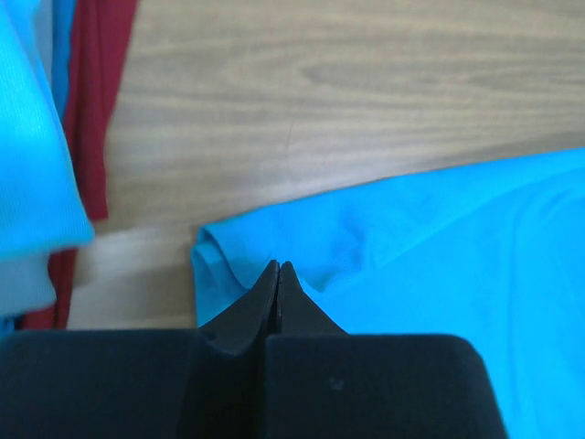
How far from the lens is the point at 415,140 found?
21.2cm

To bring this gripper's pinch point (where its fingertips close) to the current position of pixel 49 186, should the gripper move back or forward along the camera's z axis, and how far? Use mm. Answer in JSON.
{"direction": "back", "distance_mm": 55}

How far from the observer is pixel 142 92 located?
0.163m

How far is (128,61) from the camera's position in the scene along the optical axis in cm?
16.0

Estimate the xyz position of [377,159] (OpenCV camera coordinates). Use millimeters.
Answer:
(47, -37, 204)

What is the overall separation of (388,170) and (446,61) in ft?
0.265

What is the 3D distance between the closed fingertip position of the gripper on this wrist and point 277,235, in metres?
0.037

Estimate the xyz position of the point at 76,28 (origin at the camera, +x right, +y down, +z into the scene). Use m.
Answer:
(-0.085, -0.075, 0.137)

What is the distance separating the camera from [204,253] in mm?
168

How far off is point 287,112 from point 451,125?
107mm

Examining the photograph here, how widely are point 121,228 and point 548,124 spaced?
281mm

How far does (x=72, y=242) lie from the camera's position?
0.338 feet

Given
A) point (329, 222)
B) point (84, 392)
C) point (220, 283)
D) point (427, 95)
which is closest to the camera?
point (84, 392)

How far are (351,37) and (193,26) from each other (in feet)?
0.279

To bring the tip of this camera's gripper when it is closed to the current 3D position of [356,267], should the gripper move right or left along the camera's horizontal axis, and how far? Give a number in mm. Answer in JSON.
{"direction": "right", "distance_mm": 40}

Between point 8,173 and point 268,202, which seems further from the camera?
point 268,202

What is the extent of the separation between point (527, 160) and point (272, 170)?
175 millimetres

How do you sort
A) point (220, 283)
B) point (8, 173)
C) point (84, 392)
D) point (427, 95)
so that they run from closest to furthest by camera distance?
1. point (84, 392)
2. point (8, 173)
3. point (220, 283)
4. point (427, 95)

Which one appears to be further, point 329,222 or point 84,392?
point 329,222

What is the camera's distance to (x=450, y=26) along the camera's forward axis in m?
0.219

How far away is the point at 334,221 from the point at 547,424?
8.55 inches

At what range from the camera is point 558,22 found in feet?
0.819

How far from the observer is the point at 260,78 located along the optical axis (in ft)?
0.592

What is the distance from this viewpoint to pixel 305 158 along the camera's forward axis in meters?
0.190

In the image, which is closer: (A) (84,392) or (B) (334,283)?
(A) (84,392)

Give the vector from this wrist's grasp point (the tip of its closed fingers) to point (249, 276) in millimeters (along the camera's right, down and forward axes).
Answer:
(-16, 7, 26)

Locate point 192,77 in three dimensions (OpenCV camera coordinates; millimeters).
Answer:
(-49, -70, 170)
